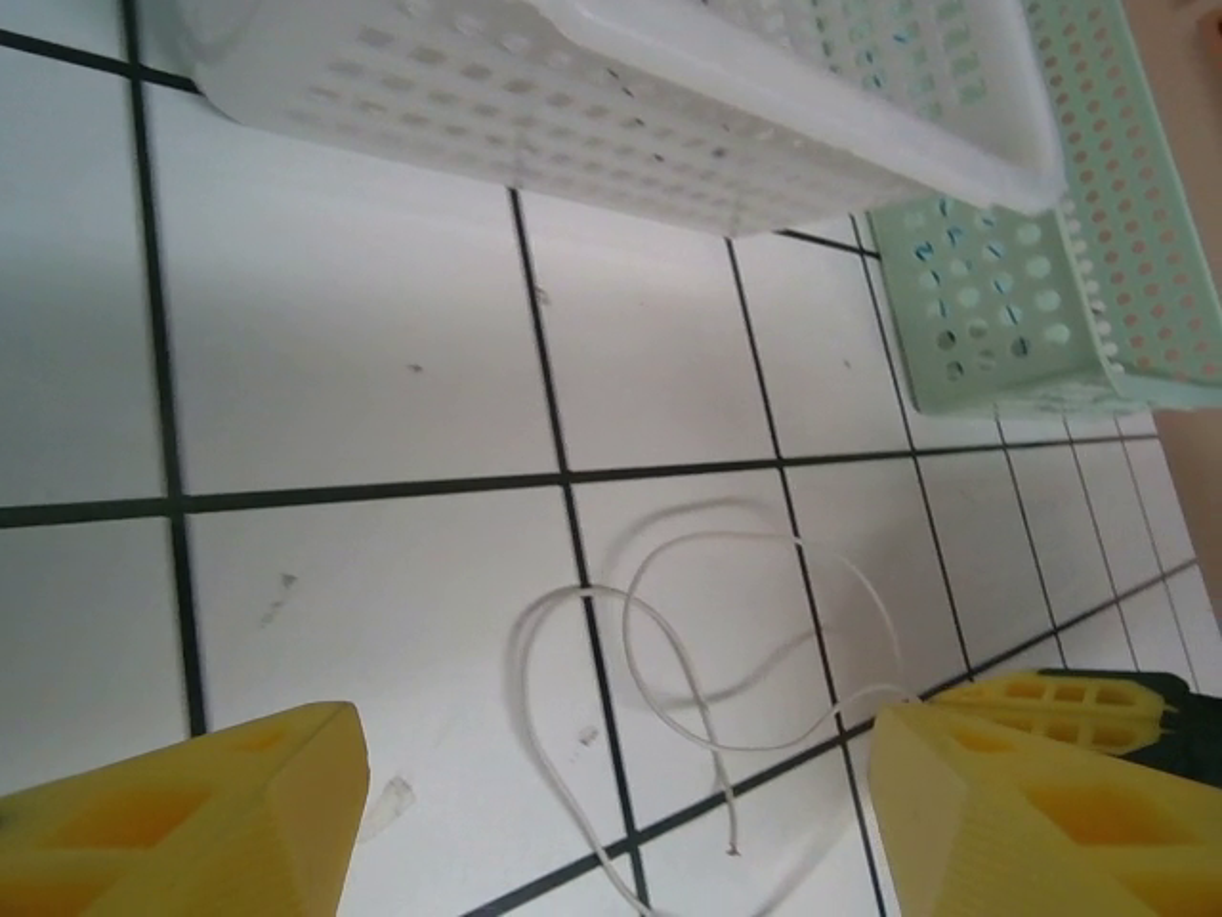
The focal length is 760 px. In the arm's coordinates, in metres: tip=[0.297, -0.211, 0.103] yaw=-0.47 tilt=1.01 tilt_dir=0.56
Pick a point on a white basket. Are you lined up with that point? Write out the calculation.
White basket: at (663, 123)
Spot straight below the gripper: (338, 738)
Gap right in the image ≈ 0.034 m
Gap up in the image ≈ 0.136 m
Image right, in the arm's axes = (cos(yaw), sin(yaw)) = (cos(-0.47), sin(-0.47)) = (0.892, -0.453)
Image up, in the arm's axes = (-sin(yaw), cos(yaw)) = (0.453, 0.892)
Move = gap right × image right + gap up × image up = 0.034 × (0.892, -0.453) + 0.136 × (0.453, 0.892) = (0.092, 0.106) m
New position = tip + move = (0.297, -0.211) + (0.092, 0.106) = (0.389, -0.105) m
Length of the move = √(0.092² + 0.106²) = 0.140 m
Lined up (within 0.02 m)? 0.140 ≥ 0.02, so no
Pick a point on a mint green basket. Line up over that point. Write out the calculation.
Mint green basket: at (1079, 310)
Spot straight below the gripper: (338, 738)
Gap right in the image ≈ 0.239 m
Gap up in the image ≈ 0.156 m
Image right, in the arm's axes = (cos(yaw), sin(yaw)) = (cos(-0.47), sin(-0.47)) = (0.892, -0.453)
Image up, in the arm's axes = (-sin(yaw), cos(yaw)) = (0.453, 0.892)
Move = gap right × image right + gap up × image up = 0.239 × (0.892, -0.453) + 0.156 × (0.453, 0.892) = (0.284, 0.031) m
New position = tip + move = (0.297, -0.211) + (0.284, 0.031) = (0.581, -0.180) m
Length of the move = √(0.284² + 0.031²) = 0.286 m
Lined up before the move (within 0.02 m)? 0.286 ≥ 0.02, so no
